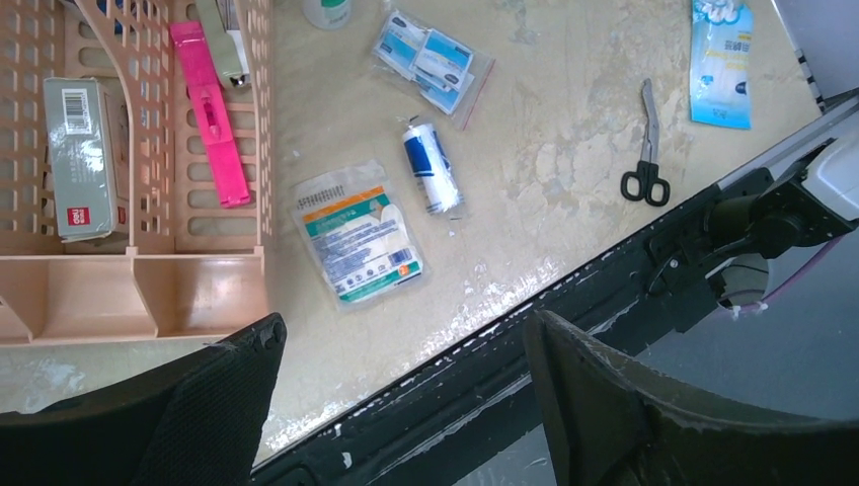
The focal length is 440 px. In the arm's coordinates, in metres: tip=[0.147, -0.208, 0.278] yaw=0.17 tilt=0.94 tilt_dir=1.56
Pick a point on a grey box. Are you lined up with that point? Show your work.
Grey box: pixel (84, 110)
Going straight down, the gripper lands at: (358, 299)
Gap right in the image ≈ -0.199 m
Gap up in the image ≈ 0.135 m
Image right, in the arm's axes = (cos(yaw), sin(yaw)) = (cos(0.17), sin(0.17)) = (0.986, 0.169)
Image up, in the arm's axes = (-sin(yaw), cos(yaw)) = (-0.169, 0.986)
Move = gap right × image right + gap up × image up = -0.199 × (0.986, 0.169) + 0.135 × (-0.169, 0.986) = (-0.219, 0.099) m
Target = tip + move = (0.147, -0.208) + (-0.219, 0.099) = (-0.072, -0.109) m
Distance to move = √((-0.219)² + 0.099²) = 0.240 m
Lined up (within 0.02 m)? 0.240 ≥ 0.02, so no
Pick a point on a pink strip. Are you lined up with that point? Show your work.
Pink strip: pixel (186, 30)
Going straight down, the gripper lands at: (358, 299)
Gap right in the image ≈ -0.148 m
Gap up in the image ≈ 0.223 m
Image right, in the arm's axes = (cos(yaw), sin(yaw)) = (cos(0.17), sin(0.17)) = (0.986, 0.169)
Image up, in the arm's axes = (-sin(yaw), cos(yaw)) = (-0.169, 0.986)
Move = gap right × image right + gap up × image up = -0.148 × (0.986, 0.169) + 0.223 × (-0.169, 0.986) = (-0.184, 0.195) m
Target = tip + move = (0.147, -0.208) + (-0.184, 0.195) = (-0.037, -0.013) m
Distance to move = √((-0.184)² + 0.195²) = 0.268 m
Lined up (within 0.02 m)? 0.268 ≥ 0.02, so no
